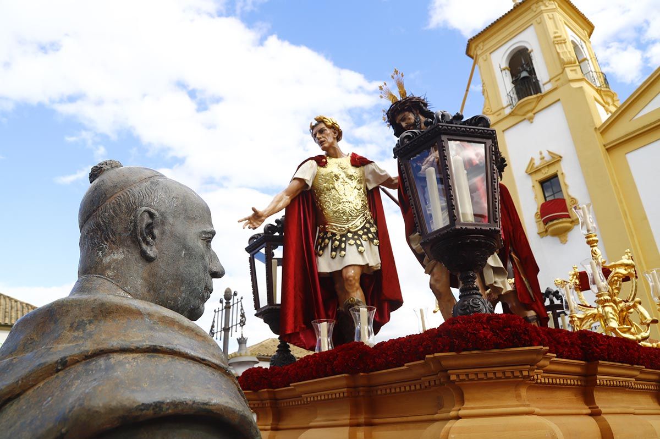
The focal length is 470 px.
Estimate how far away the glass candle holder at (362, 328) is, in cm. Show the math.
Edge pixels: (365, 305), (364, 344)
Physical size: about 20.9 cm
Size in the image = sqrt((365 - 364)^2 + (344 - 305)^2) = 39 px
Distance from the camera = focal length * physical size / size in the image = 470 * 20.9 / 39 = 251.9 cm
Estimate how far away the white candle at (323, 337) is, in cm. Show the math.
Edge pixels: (324, 319), (324, 351)
Physical size: about 18.1 cm
Size in the image = 351 - 319 = 32 px
Distance from the camera = focal length * physical size / size in the image = 470 * 18.1 / 32 = 265.8 cm
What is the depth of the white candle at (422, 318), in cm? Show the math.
Edge pixels: (421, 307), (424, 331)
Physical size: about 15.2 cm
Size in the image = sqrt((424 - 421)^2 + (331 - 307)^2) = 24 px
Distance from the camera = focal length * physical size / size in the image = 470 * 15.2 / 24 = 297.7 cm
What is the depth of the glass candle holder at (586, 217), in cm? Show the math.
Edge pixels: (581, 204), (589, 234)
Physical size: about 24.3 cm
Size in the image = sqrt((589 - 581)^2 + (234 - 204)^2) = 31 px
Distance from the camera = focal length * physical size / size in the image = 470 * 24.3 / 31 = 368.4 cm
